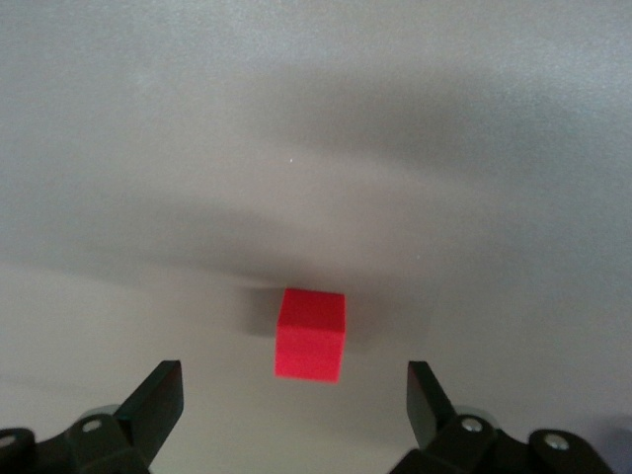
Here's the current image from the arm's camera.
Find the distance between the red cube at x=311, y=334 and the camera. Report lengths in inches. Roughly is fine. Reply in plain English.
Looking through the camera, the red cube at x=311, y=334 is about 7 in away.

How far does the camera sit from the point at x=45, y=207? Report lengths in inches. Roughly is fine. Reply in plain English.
From the viewpoint of this photo, the point at x=45, y=207 is 8 in away.

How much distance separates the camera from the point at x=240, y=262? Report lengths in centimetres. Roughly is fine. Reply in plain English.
The z-distance from the camera to the point at x=240, y=262 is 21 cm.

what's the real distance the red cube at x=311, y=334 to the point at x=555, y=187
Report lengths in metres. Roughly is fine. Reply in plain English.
The actual distance between the red cube at x=311, y=334 and the point at x=555, y=187 is close to 0.14 m.

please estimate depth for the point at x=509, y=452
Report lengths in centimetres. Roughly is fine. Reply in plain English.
The camera sees the point at x=509, y=452 at a depth of 10 cm.

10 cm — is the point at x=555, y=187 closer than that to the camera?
no

